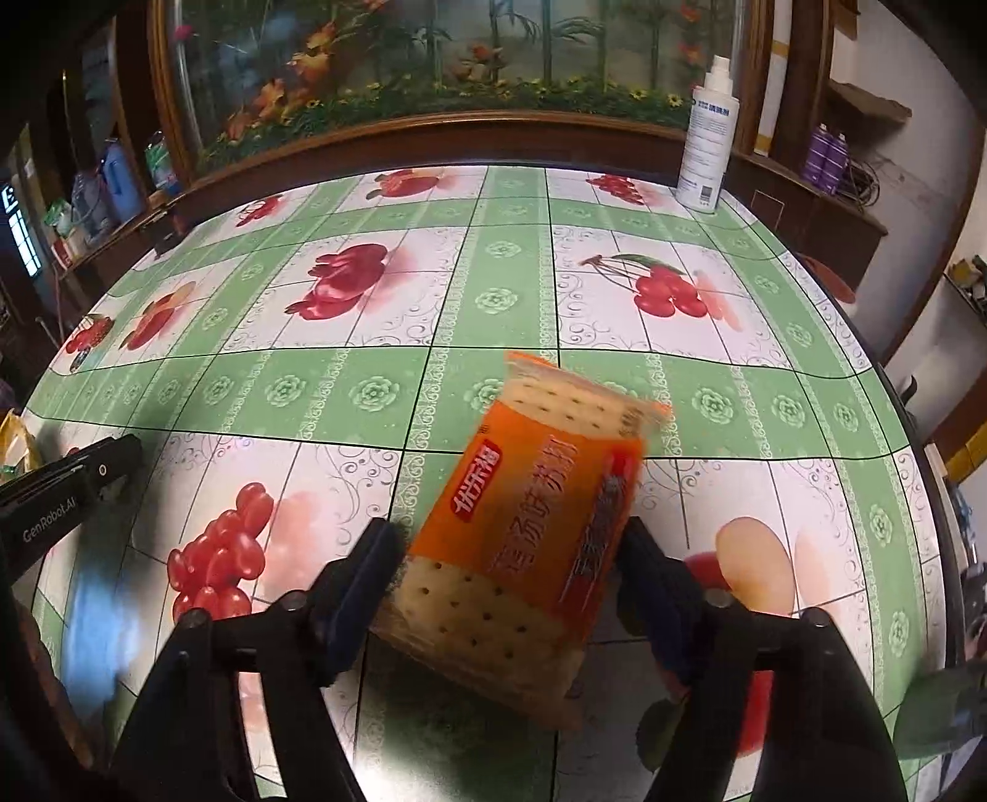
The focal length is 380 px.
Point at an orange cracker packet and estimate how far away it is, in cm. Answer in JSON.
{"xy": [525, 512], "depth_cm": 10.5}
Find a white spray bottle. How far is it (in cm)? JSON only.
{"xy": [707, 147], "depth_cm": 24.2}
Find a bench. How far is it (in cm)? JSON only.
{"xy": [493, 296], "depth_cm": 19.8}
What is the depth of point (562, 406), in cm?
12.9
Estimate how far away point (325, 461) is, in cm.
13.8
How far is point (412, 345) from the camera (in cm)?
17.6
